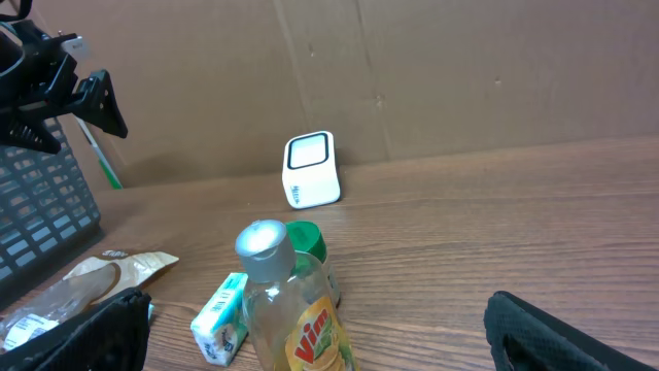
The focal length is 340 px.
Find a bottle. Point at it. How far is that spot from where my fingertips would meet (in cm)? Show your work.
Where the fingertips would meet: at (326, 306), depth: about 9.5 cm
Bottle: at (299, 338), depth: about 19.7 cm
Forward = object depth - fingertip depth = 19.7 - 9.5 = 10.2 cm
Right of the fingertips: about -1.6 cm
Down from the fingertips: about 5.7 cm
Total distance = sqrt(forward^2 + right^2 + down^2) = sqrt(10.2^2 + (-1.6)^2 + 5.7^2) = 11.8 cm
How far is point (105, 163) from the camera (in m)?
0.97
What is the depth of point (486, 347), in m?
0.26
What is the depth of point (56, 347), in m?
0.06
